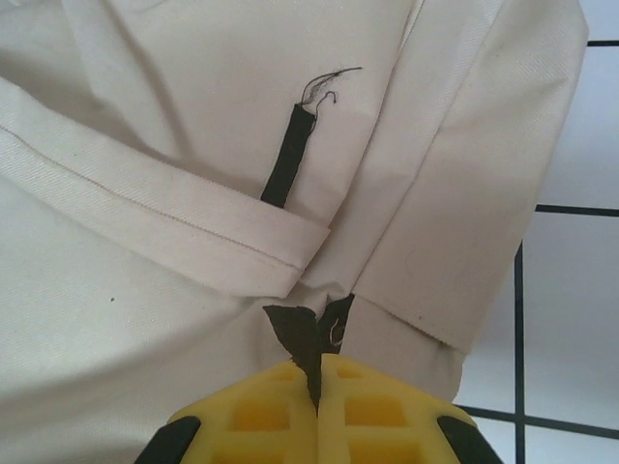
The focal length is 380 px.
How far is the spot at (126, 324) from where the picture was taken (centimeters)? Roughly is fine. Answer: 15 cm
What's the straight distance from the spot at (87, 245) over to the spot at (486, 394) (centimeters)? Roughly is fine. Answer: 19 cm
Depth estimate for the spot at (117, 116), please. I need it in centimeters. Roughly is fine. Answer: 20 cm
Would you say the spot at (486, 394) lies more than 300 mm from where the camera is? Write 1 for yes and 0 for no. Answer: 0
